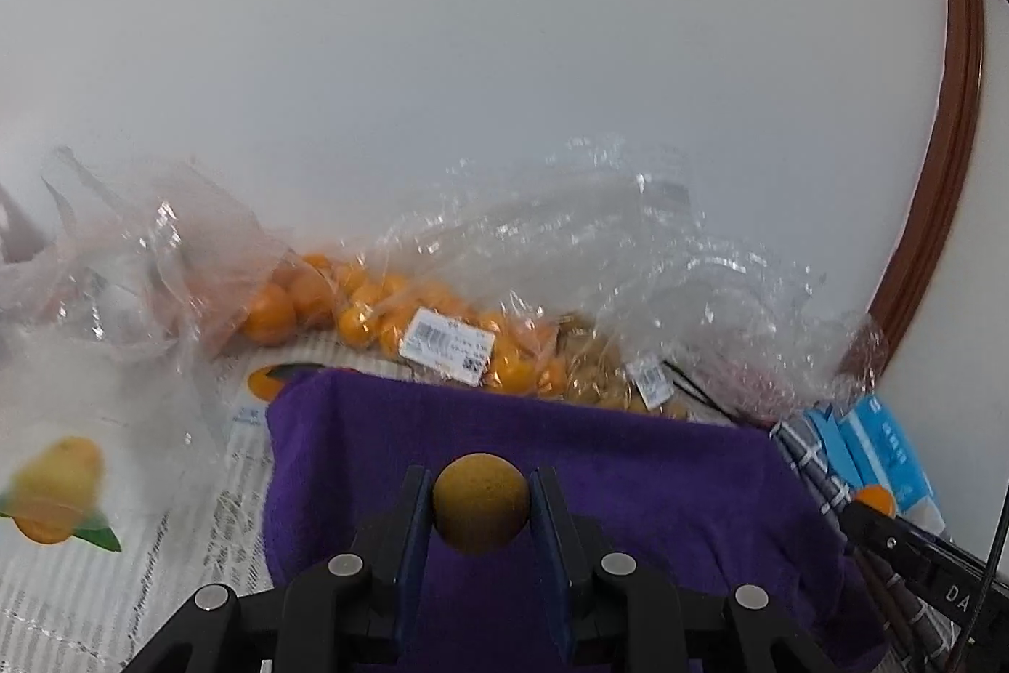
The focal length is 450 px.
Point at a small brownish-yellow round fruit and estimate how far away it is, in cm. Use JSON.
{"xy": [481, 511], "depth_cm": 10.5}
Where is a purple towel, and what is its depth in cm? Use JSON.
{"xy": [633, 480], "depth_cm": 26.3}
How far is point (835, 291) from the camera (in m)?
0.460
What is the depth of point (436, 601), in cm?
16.9
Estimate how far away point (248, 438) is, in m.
0.212
